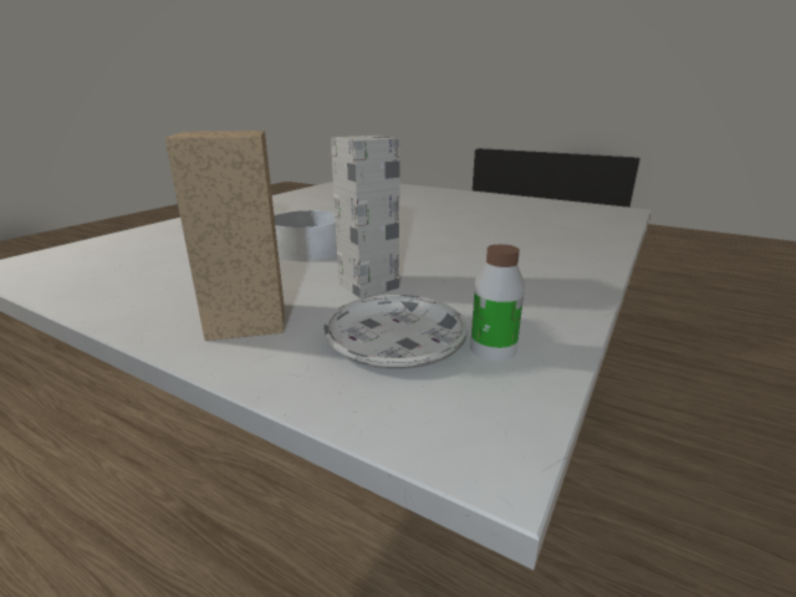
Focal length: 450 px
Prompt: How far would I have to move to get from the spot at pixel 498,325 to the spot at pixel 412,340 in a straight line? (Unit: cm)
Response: 9.6

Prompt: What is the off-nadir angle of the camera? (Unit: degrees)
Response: 66

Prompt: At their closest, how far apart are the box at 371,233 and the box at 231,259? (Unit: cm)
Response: 8.8

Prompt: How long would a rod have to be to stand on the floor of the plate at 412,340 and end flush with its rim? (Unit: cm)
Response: 1.5

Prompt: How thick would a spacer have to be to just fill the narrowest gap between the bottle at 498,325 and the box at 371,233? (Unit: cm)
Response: 16.5

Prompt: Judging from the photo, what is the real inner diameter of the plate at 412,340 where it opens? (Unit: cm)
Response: 14.4

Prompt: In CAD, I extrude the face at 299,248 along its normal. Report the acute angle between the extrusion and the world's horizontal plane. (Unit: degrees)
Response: 3

